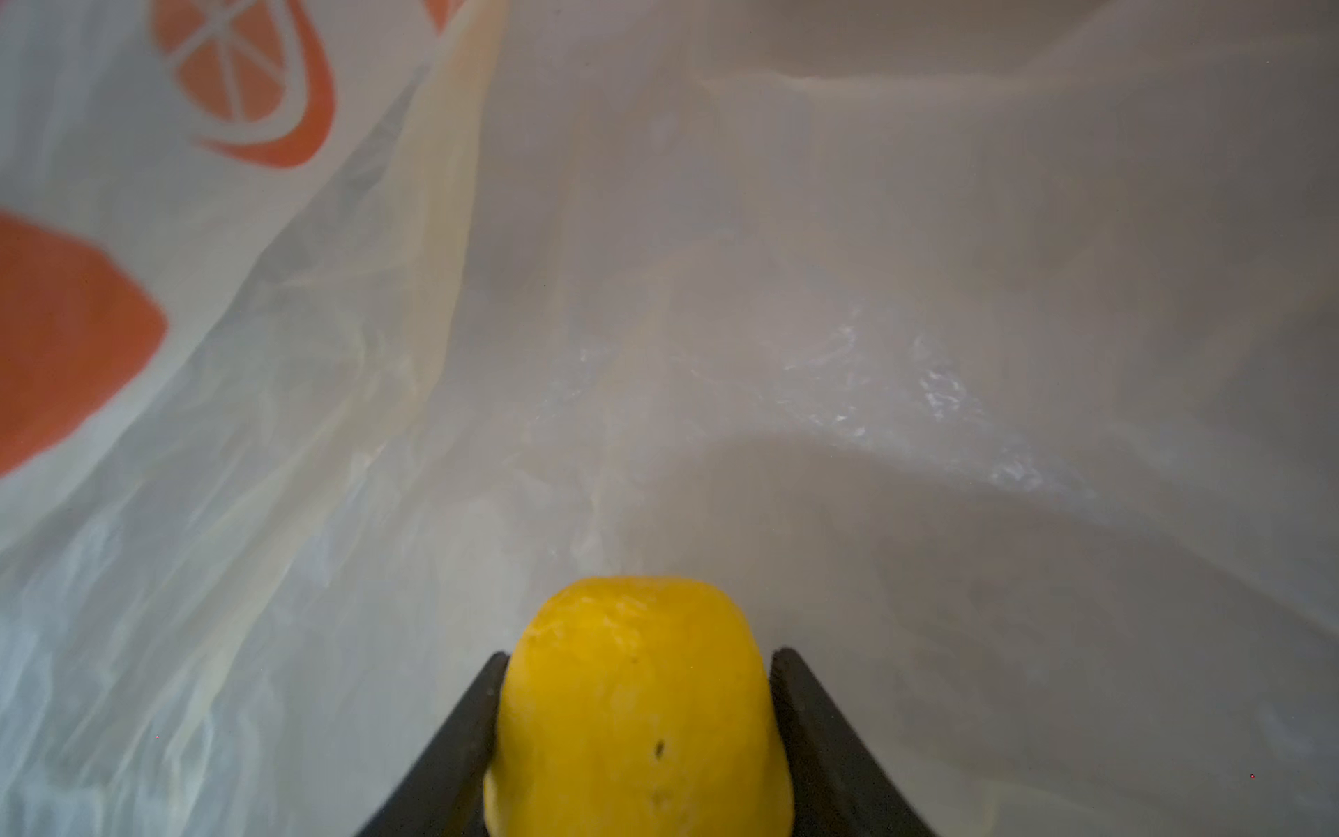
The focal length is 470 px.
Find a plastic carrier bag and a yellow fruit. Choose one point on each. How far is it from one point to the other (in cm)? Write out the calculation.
Plastic carrier bag: pixel (890, 347), depth ≈ 16.4 cm
Yellow fruit: pixel (639, 739), depth ≈ 6.7 cm
Offset in the image plane ≈ 11.0 cm
Depth offset = 16.4 − 6.7 = 9.7 cm
Distance = √(offset in the image plane² + depth offset²) = √(11.0² + 9.7²) = 14.7 cm
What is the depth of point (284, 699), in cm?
25.8
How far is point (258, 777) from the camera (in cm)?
25.0
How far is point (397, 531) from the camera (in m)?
0.255
